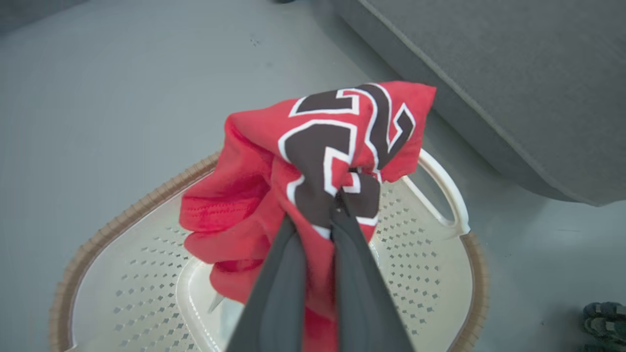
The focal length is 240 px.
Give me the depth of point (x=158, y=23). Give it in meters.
approx. 0.442 meters
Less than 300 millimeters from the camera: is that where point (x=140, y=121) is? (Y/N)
N
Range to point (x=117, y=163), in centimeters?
approx. 34.7 centimeters
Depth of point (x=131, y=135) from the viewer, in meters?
approx. 0.364 meters
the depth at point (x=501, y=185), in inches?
approx. 15.9 inches
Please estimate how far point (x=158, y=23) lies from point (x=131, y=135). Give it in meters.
approx. 0.240 meters
